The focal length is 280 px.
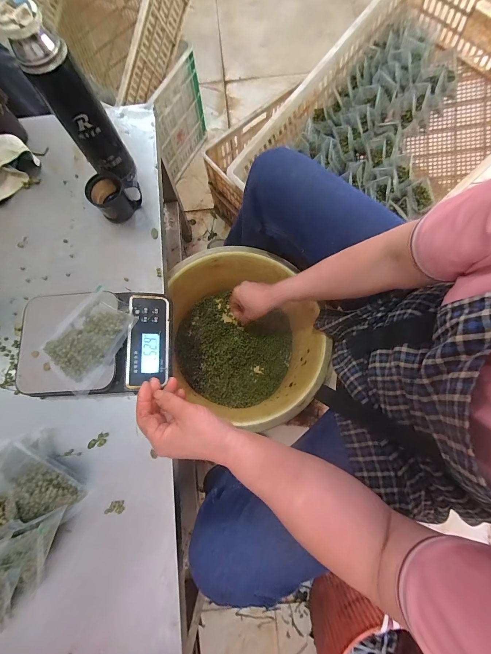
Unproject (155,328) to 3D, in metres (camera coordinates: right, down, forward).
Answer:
(-0.141, 0.003, 0.438)

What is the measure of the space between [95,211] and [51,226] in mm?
86

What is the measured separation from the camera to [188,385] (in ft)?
2.045

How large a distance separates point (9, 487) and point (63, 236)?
1.330 feet

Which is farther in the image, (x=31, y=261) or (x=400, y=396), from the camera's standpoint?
(x=31, y=261)

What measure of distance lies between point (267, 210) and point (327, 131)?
42.4 cm

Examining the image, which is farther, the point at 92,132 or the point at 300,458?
the point at 92,132

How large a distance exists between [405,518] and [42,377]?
19.77 inches

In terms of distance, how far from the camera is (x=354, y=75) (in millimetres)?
719

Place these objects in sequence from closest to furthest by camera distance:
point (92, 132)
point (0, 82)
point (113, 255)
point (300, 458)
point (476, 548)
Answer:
1. point (476, 548)
2. point (300, 458)
3. point (92, 132)
4. point (113, 255)
5. point (0, 82)

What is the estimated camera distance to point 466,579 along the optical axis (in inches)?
8.53

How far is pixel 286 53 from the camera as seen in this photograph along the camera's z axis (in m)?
1.262

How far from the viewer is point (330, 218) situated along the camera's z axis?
466 mm

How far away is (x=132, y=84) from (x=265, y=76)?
730 mm

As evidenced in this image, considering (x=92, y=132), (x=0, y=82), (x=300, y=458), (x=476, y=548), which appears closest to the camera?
(x=476, y=548)

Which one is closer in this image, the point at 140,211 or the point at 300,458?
the point at 300,458

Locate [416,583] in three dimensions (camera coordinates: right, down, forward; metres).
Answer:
(0.146, 0.218, 0.238)

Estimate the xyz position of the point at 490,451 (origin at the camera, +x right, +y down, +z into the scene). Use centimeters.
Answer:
(19.5, 9.9, 22.3)

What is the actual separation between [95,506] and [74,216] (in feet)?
1.628

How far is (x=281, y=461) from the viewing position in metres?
0.327

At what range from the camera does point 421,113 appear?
2.159 feet

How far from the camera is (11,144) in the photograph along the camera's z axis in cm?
51.6

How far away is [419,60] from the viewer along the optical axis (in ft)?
2.196
